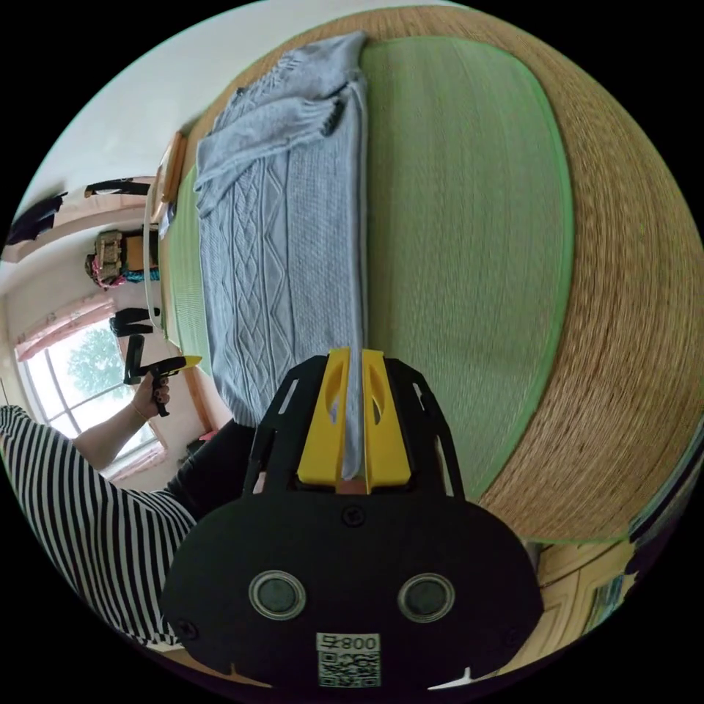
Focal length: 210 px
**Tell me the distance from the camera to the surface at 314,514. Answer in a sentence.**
In camera coordinates, the surface at 314,514 has a depth of 4.5 centimetres.

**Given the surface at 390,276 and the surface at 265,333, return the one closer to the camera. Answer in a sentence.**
Of the two, the surface at 390,276 and the surface at 265,333, the one nearest the camera is the surface at 390,276.

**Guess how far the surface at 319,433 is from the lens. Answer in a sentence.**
In camera coordinates, the surface at 319,433 has a depth of 7.2 centimetres.

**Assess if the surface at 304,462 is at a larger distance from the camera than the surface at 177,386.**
No

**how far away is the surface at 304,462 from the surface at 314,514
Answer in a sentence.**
Measured in 3D, the distance from the surface at 314,514 to the surface at 304,462 is 2.0 centimetres.

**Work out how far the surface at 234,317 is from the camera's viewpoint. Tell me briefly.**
The camera depth at the surface at 234,317 is 32.0 centimetres.

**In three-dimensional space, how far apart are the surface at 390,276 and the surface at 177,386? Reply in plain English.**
Straight-line distance, the surface at 390,276 to the surface at 177,386: 346.2 centimetres.

